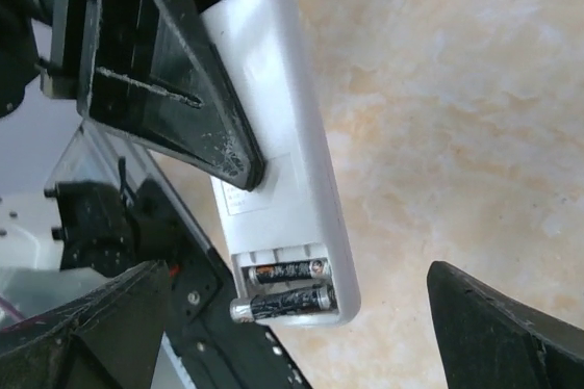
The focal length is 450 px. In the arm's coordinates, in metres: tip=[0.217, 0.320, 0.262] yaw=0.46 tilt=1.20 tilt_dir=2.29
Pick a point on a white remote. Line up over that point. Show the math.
White remote: pixel (277, 92)
Going straight down, the gripper lands at: (328, 276)
Error right in the picture ≈ -0.005 m
Error up in the picture ≈ 0.065 m
Picture right, in the arm's axes = (cos(yaw), sin(yaw)) = (cos(0.46), sin(0.46)) = (0.896, 0.444)
Picture up, in the arm's axes = (-sin(yaw), cos(yaw)) = (-0.444, 0.896)
Move = error right × picture right + error up × picture up = -0.005 × (0.896, 0.444) + 0.065 × (-0.444, 0.896) = (-0.033, 0.056) m
Goal = tip + move = (0.217, 0.320) + (-0.033, 0.056) = (0.184, 0.376) m
Length of the move = √((-0.033)² + 0.056²) = 0.065 m
Lined up to begin with (within 0.02 m)? 0.065 ≥ 0.02, so no
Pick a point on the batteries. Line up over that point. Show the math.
Batteries: pixel (285, 303)
Going straight down, the gripper lands at: (328, 276)
Error right in the picture ≈ -0.021 m
Error up in the picture ≈ -0.009 m
Picture right, in the arm's axes = (cos(yaw), sin(yaw)) = (cos(0.46), sin(0.46)) = (0.896, 0.444)
Picture up, in the arm's axes = (-sin(yaw), cos(yaw)) = (-0.444, 0.896)
Move = error right × picture right + error up × picture up = -0.021 × (0.896, 0.444) + (-0.009) × (-0.444, 0.896) = (-0.015, -0.017) m
Goal = tip + move = (0.217, 0.320) + (-0.015, -0.017) = (0.202, 0.303) m
Length of the move = √((-0.015)² + (-0.017)²) = 0.023 m
Lined up to begin with (within 0.02 m)? 0.023 ≥ 0.02, so no
